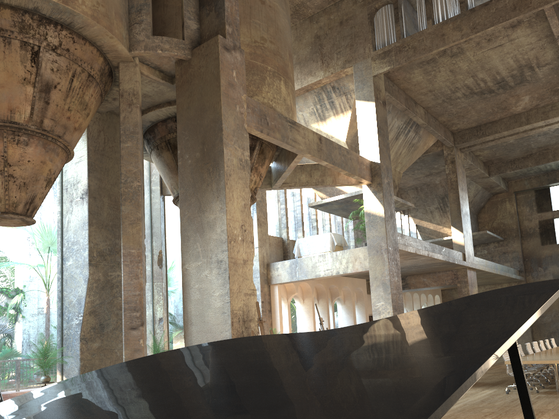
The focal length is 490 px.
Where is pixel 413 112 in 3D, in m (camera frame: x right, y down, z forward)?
(4.56, -3.25, 17.34)

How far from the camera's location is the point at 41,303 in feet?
134

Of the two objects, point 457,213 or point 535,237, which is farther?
point 535,237

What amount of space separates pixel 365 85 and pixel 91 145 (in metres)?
8.06

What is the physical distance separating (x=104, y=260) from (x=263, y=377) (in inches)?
380

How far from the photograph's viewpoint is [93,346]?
9536mm

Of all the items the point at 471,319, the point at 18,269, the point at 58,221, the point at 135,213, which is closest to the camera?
the point at 471,319

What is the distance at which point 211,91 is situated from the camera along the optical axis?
838 centimetres

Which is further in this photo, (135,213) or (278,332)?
(278,332)

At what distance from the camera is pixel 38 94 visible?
25.4 ft

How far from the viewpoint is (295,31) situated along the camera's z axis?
1685 centimetres

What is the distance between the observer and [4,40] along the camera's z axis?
24.2ft

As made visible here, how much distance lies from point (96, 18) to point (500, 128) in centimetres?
1606

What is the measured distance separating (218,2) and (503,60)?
1016 centimetres

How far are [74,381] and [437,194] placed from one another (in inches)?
1012

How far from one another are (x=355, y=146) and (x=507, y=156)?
1031 cm

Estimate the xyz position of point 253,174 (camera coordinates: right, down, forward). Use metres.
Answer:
(-0.61, -0.78, 11.54)

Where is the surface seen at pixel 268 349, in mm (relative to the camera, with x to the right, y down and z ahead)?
(-25, 307, 1055)

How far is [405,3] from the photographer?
19.2 metres

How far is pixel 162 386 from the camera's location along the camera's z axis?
94 centimetres

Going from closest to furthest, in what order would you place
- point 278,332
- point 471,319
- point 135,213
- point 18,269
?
point 471,319, point 135,213, point 278,332, point 18,269

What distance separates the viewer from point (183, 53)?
28.8 feet

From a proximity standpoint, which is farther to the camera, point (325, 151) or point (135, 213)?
point (325, 151)
